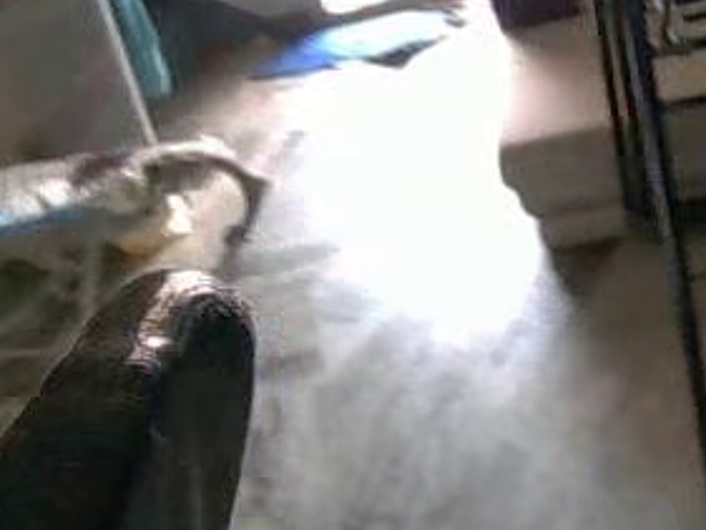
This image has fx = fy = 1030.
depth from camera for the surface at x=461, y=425 Approximately 129.3 centimeters
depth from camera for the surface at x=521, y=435 Approximately 124.3 centimeters
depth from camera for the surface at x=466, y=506 Approximately 116.8 centimeters
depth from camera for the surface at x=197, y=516 Approximately 8.3 centimeters
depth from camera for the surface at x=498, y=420 Approximately 128.0 centimeters
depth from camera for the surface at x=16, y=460 Approximately 6.9 centimeters
